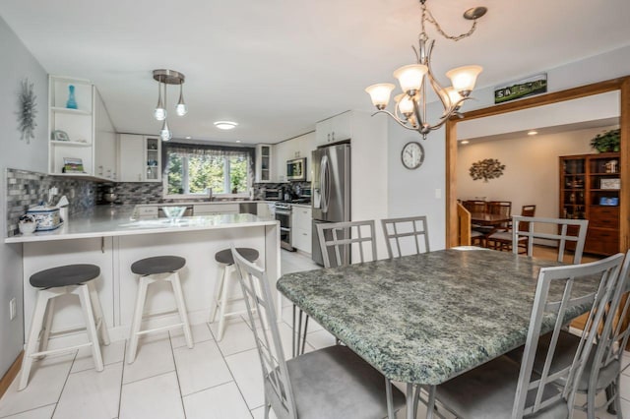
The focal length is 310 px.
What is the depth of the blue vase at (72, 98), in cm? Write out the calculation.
Endpoints: (73, 84), (70, 109)
Physical size ~ 22.5 cm
Size in the image = sqrt((73 - 70)**2 + (109 - 84)**2) = 25 px
Distance = focal length * physical size / size in the image = 310 * 22.5 / 25 = 279.0 cm
